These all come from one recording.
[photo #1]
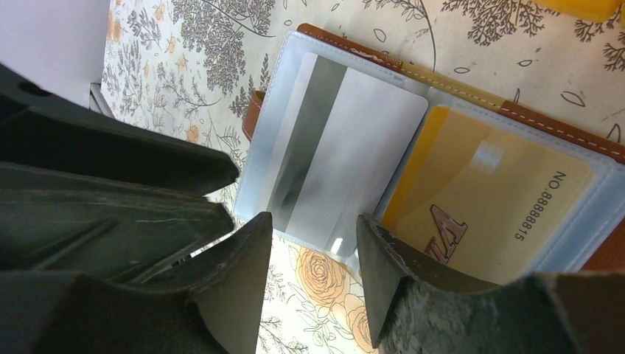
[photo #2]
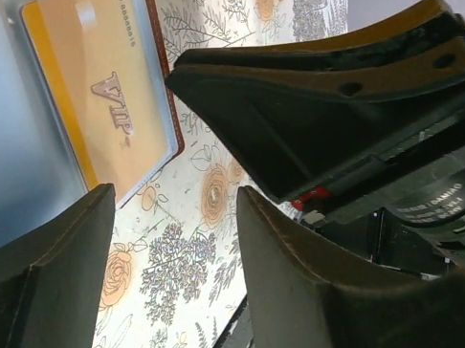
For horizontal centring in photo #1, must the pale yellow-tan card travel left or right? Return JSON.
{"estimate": "left"}
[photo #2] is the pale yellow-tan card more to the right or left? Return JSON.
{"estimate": "left"}
